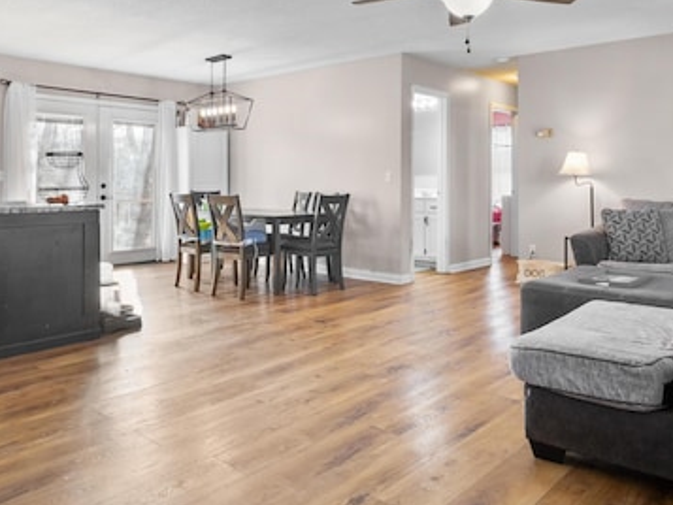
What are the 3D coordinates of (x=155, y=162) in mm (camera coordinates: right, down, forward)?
(-2331, -1186, 8028)

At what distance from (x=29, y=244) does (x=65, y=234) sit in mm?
222

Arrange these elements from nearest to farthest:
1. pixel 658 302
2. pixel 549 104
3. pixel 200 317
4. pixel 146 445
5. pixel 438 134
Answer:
pixel 146 445, pixel 658 302, pixel 200 317, pixel 549 104, pixel 438 134

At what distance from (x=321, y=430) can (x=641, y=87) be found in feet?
15.1

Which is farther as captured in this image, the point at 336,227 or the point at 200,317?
the point at 336,227

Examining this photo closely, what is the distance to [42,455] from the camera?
255 cm

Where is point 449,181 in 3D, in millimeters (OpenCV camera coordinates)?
(1359, -850, 7096)

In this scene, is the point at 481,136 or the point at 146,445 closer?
the point at 146,445

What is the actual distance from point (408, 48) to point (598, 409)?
186 inches

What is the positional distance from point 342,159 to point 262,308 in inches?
96.4

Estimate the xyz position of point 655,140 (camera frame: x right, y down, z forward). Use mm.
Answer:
(2967, -1041, 5349)

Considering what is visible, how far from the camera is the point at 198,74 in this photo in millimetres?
7656

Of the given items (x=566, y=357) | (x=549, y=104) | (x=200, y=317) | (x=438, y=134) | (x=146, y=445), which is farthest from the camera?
(x=438, y=134)

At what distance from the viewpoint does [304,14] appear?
4.81 metres

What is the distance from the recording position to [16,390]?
3.30m

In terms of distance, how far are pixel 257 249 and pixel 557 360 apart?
419cm

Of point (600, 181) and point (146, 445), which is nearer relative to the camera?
point (146, 445)

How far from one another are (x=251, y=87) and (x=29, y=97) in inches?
102

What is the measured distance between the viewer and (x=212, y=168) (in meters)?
8.37

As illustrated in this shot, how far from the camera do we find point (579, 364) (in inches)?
84.2

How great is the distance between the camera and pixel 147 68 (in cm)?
728

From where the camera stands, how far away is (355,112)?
22.2ft

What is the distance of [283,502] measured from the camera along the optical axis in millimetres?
2139
